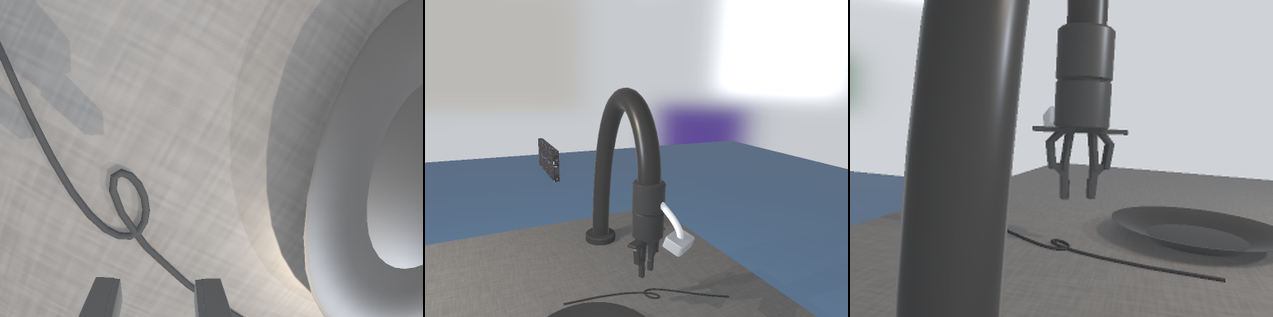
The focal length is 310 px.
Q: Camera distance of the point at (164, 139)? (Unit: cm) Answer in JSON.
A: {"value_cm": 15.0}
Q: Does the point at (370, 5) lie farther from the camera than the plate near (417, 166)? Answer in JSON.
A: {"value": false}
Q: Of the point at (96, 121) and the point at (242, 252), which sits deeper in the scene? Answer in JSON.
A: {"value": "point at (242, 252)"}
